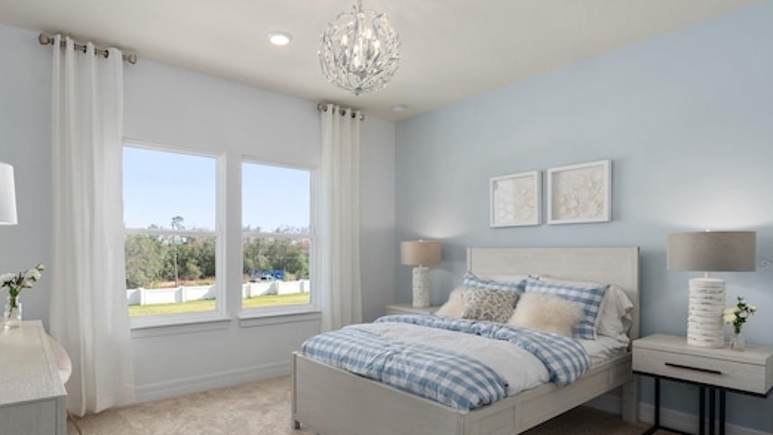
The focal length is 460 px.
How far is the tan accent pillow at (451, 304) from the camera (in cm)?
368.1
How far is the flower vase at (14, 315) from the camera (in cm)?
234.4
